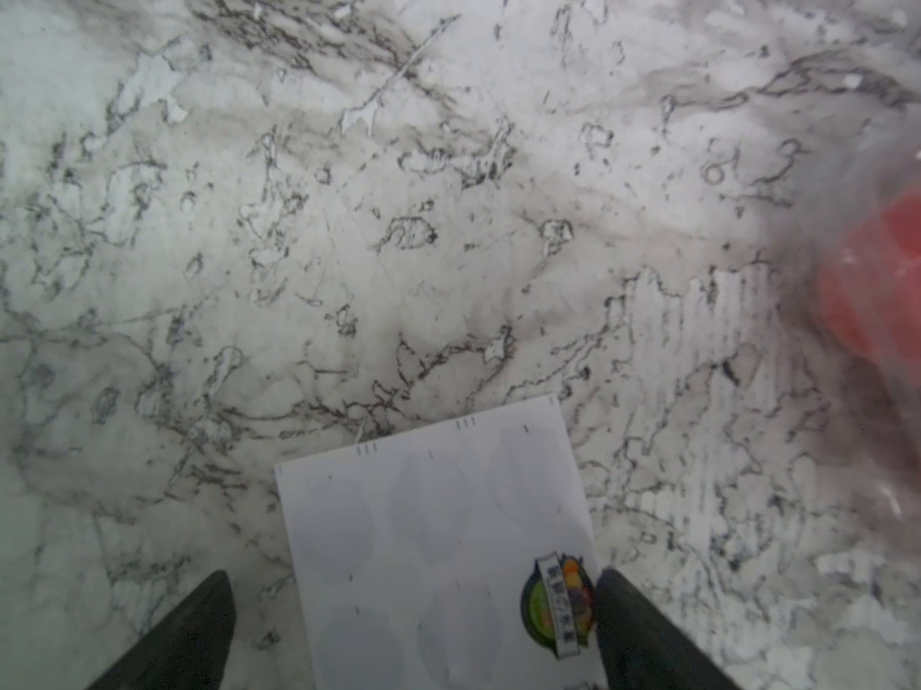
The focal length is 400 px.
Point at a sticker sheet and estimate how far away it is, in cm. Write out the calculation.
Location: (437, 520)
Endpoints: (303, 609), (594, 553)
Apparent span = √((594 − 303)² + (609 − 553)²) = 296 px
Real span ≈ 6.8 cm
Distance = focal length × real span / apparent span = 400 × 6.8 / 296 = 9.2 cm
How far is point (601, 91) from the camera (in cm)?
10.2
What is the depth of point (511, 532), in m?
0.093
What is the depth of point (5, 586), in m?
0.093
